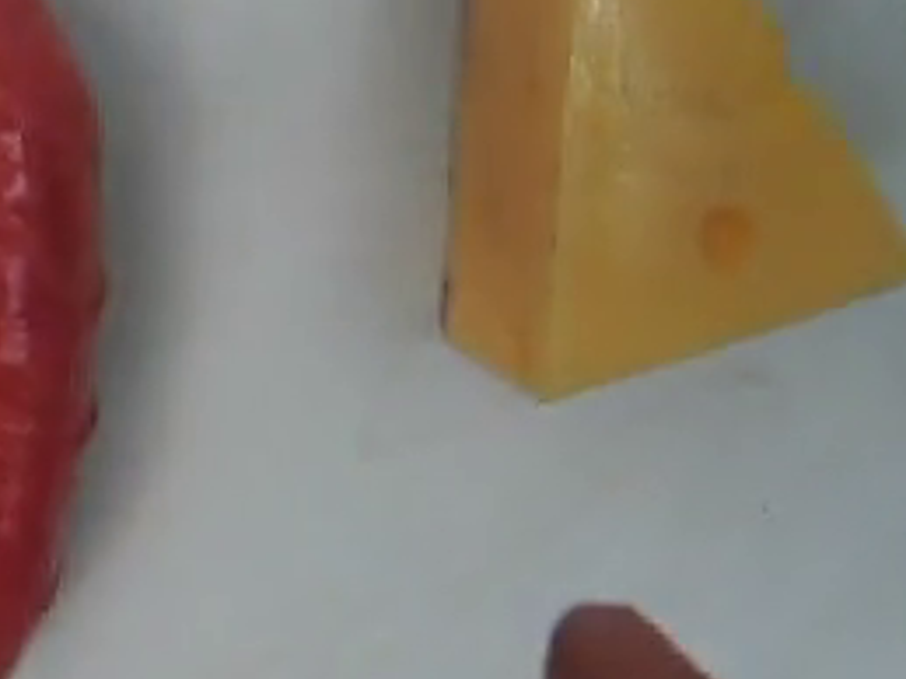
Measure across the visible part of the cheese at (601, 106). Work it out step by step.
Real size ≈ 4.5 cm
Endpoints: (453, 199), (762, 6)
Apparent size = √((762 - 453)² + (199 - 6)²) = 364 px
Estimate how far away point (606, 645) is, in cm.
10.9
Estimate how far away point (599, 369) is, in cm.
19.3
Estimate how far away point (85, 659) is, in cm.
22.0
